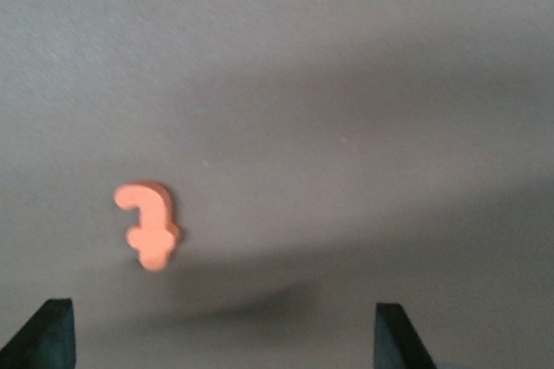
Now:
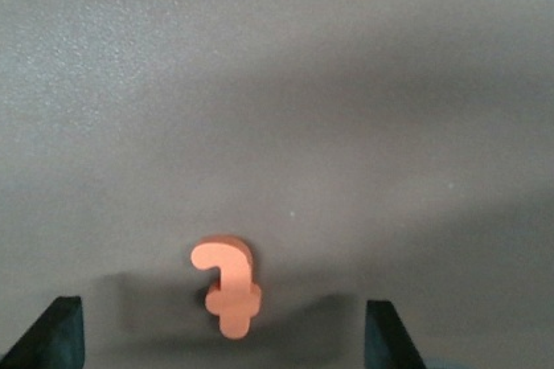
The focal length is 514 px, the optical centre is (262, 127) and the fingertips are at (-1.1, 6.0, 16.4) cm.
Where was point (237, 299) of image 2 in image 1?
[154, 235]
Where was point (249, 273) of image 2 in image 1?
[165, 213]
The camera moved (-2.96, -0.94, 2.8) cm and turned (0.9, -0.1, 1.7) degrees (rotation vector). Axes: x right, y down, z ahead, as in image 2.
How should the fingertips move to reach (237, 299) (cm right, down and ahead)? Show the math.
Match in image 1: (154, 235)
Lens distortion: small
With the camera's turn undone = (154, 235) rotated by (-0.9, 0.1, -1.7) degrees = (158, 247)
Disparity in x = 158 - 237 = -79 px
Pixels from centre = 158 - 262 = -104 px
Depth = (focal length × move right - pixels from centre × move ahead) / disparity = (514 × (-2.96) - (-104) × 2.8) / (-79) = (-1521.44 - (-291.2)) / (-79) = -1230.24 / (-79) = 15.6 cm
Right of the camera = (x - centre x) × depth / focal length = (237 - 262) × 15.6 / 514 = -0.8 cm
Down from the camera = (y - centre y) × depth / focal length = (299 - 127) × 15.6 / 514 = 5.2 cm
Offset = (right, down, depth) - fingertips = (-0.8, 5.2, 15.6) - (-1.1, 6.0, 16.4) = (0.3, -0.8, -0.8) cm
Would the fingertips close on that exact spot? yes
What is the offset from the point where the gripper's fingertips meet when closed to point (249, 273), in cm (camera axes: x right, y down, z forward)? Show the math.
Match in image 1: (165, 213)
Lens distortion: small
With the camera's turn undone = (165, 213) rotated by (-0.9, 0.1, -1.7) degrees = (168, 224)
Disparity in x = 168 - 249 = -81 px
Pixels from centre = 168 - 262 = -94 px
Depth = (focal length × move right - pixels from centre × move ahead) / disparity = (514 × (-2.96) - (-94) × 2.8) / (-81) = (-1521.44 - (-263.2)) / (-81) = -1258.24 / (-81) = 15.5 cm
Right of the camera = (x - centre x) × depth / focal length = (249 - 262) × 15.5 / 514 = -0.4 cm
Down from the camera = (y - centre y) × depth / focal length = (273 - 127) × 15.5 / 514 = 4.4 cm
Offset = (right, down, depth) - fingertips = (-0.4, 4.4, 15.5) - (-1.1, 6.0, 16.4) = (0.7, -1.6, -0.9) cm
Would the fingertips close on that exact spot? maybe
